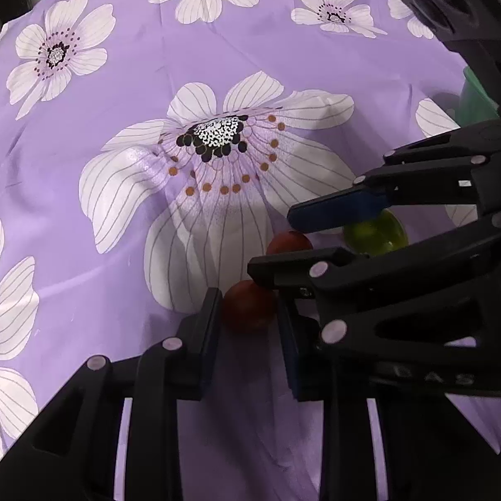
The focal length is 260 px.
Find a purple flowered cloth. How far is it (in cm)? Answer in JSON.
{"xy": [160, 108], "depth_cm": 22.7}
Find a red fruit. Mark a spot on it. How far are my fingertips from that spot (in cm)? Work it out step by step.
Where the fingertips would meet: pixel (252, 299), depth ≈ 13.1 cm
Red fruit: pixel (248, 305), depth ≈ 11.5 cm
Ahead = object depth − fingertip depth = 11.5 − 13.1 = -1.6 cm
Right of the fingertips ≈ -0.2 cm
Down from the fingertips ≈ -0.1 cm
Total distance = √(ahead² + right² + down²) = √((-1.6)² + (-0.2)² + (-0.1)²) = 1.6 cm
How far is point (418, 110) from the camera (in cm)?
18.7
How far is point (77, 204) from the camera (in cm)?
17.0
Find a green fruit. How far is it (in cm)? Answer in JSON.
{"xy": [380, 235], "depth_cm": 13.0}
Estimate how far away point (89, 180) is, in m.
0.151
